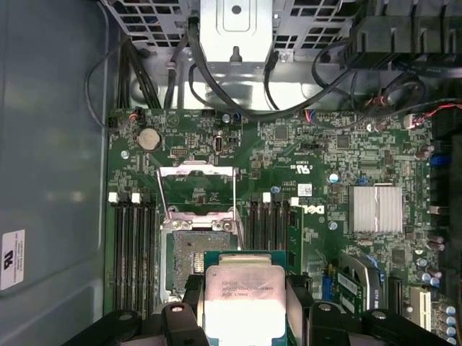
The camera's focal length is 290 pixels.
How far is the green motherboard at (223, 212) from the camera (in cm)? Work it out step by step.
Actual span ≈ 29.7 cm
Edges: (107, 212), (426, 212)
Apparent span = 426 − 107 = 319 px
Depth = focal length × actual span / apparent span = 290 × 29.7 / 319 = 27.0 cm
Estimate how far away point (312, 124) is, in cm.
26.8
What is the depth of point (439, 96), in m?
0.251
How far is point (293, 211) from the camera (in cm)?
24.6
